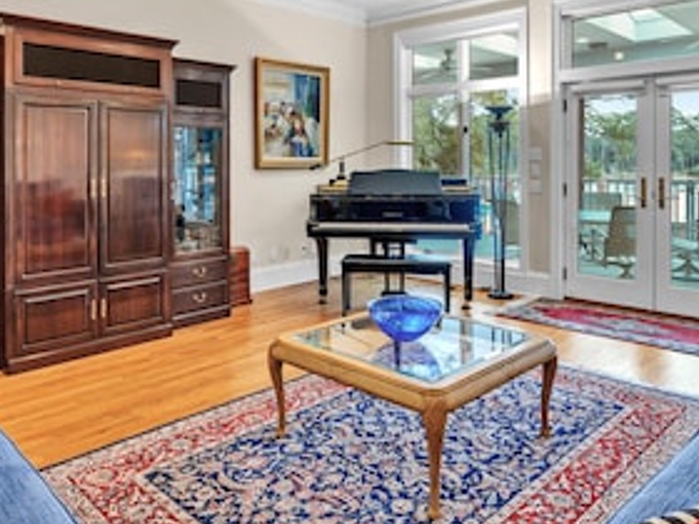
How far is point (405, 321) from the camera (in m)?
2.57
